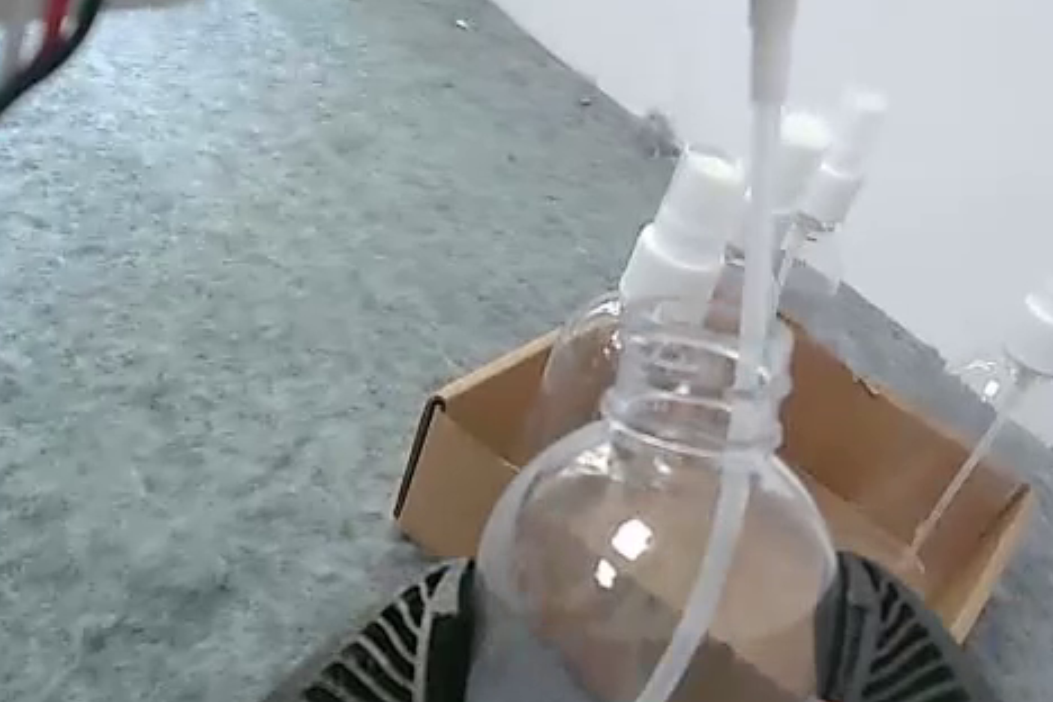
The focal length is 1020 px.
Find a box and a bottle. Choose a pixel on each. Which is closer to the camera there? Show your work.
Box: at (473, 415), depth ≈ 29.1 cm
Bottle: at (595, 543), depth ≈ 12.0 cm
Comparison: 12.0 < 29.1
Closer to the camera: bottle
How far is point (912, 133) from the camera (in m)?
0.518
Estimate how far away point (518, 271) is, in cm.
43.5
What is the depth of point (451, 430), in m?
0.279
